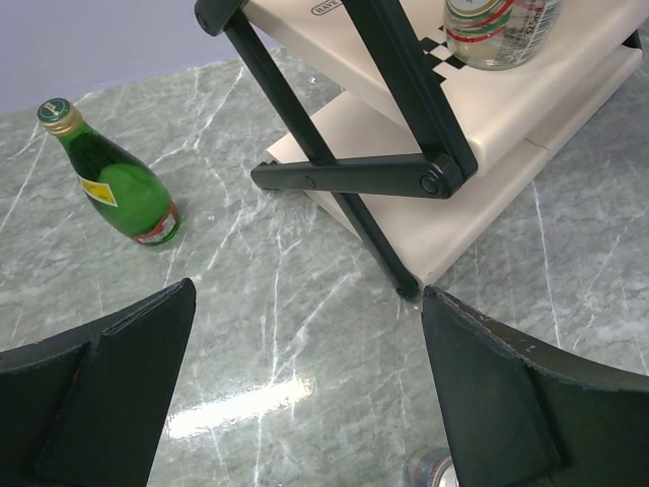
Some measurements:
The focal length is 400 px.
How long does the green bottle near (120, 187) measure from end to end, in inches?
Approx. 7.2 in
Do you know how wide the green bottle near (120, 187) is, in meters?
Approx. 0.053 m
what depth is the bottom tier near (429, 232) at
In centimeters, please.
Approx. 42.0 cm
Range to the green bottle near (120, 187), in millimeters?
Approx. 370 mm
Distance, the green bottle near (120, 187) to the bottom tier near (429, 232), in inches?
Approx. 12.2 in
